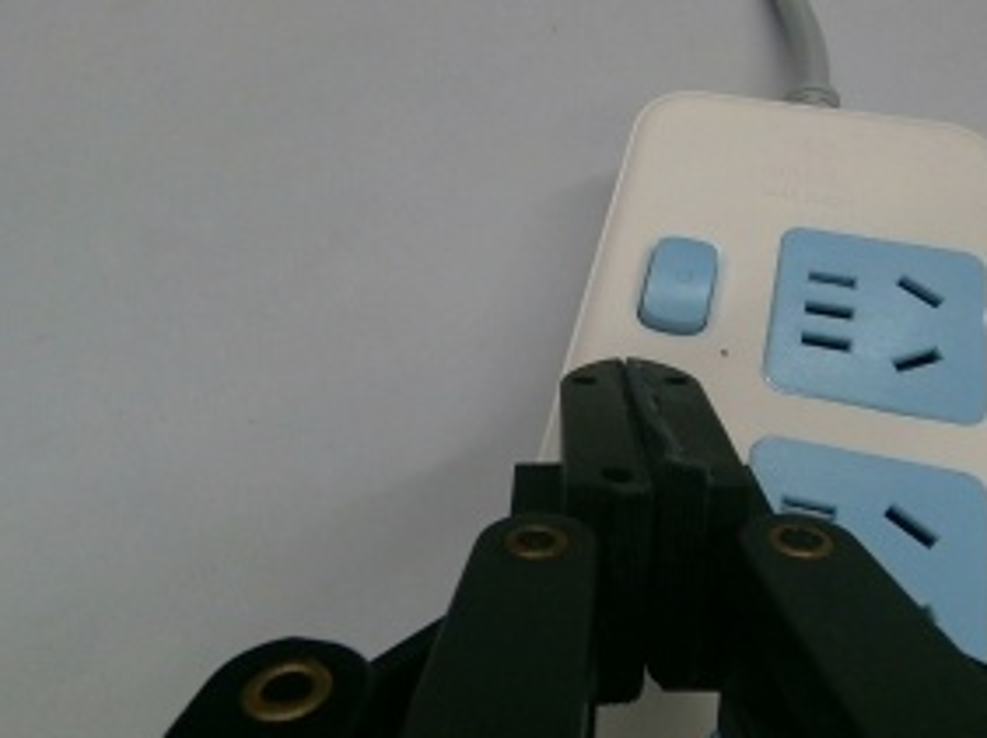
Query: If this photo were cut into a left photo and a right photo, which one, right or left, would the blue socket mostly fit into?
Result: Right.
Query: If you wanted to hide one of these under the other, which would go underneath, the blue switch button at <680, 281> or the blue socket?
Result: The blue switch button.
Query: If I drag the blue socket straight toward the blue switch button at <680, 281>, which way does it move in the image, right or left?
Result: Left.
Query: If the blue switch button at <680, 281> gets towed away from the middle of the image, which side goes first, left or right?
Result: Right.
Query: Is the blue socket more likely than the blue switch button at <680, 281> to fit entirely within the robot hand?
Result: No.
